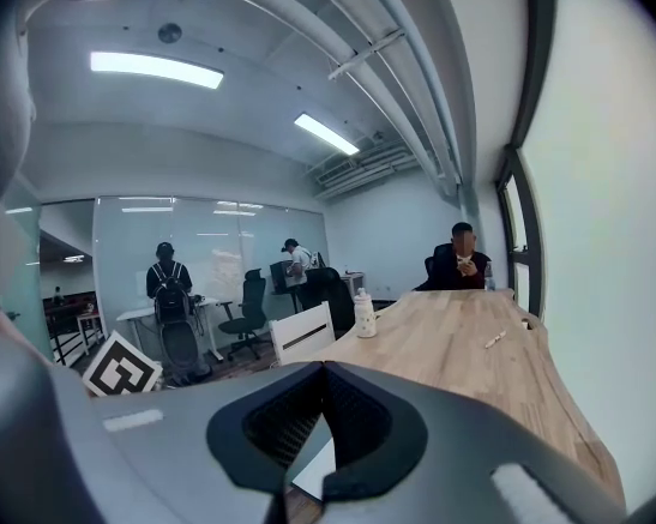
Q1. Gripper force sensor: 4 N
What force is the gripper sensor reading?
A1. 4 N

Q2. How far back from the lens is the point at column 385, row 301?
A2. It's roughly 3.78 m from the lens.

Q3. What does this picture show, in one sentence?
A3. It is a wide-angle view past a dark gripper into an office room with a wooden table, several chairs and a few people.

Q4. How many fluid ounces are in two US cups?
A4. Two US cups hold 16 US fluid ounces.

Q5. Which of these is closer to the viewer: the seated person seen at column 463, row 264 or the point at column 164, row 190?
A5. The seated person seen at column 463, row 264, it seems.

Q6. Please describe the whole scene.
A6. The photo shows an office-like room with white walls, long ceiling lights, exposed pipes and glass partitions. A person sits at the far end of a wooden table with a light-coloured bottle on it, while two people wearing caps stand near the desks and chairs further back. Dark gripper jaws are in the foreground, with a black and white square marker to the left.

